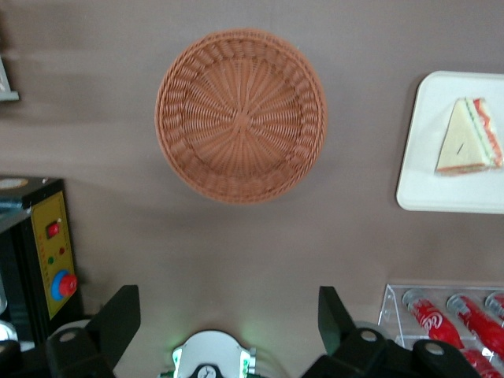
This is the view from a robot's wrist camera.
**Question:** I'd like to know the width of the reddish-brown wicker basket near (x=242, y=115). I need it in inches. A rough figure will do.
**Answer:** ~11 inches

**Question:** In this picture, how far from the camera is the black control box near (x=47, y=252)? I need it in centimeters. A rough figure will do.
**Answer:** ~55 centimeters

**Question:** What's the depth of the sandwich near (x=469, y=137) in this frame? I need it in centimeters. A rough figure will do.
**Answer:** ~52 centimeters

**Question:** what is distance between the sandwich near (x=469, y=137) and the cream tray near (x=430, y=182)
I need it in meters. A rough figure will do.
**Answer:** ~0.12 meters

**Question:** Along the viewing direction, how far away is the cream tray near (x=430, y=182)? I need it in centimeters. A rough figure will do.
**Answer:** ~61 centimeters

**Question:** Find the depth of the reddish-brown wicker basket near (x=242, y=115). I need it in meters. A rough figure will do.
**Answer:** ~0.56 meters

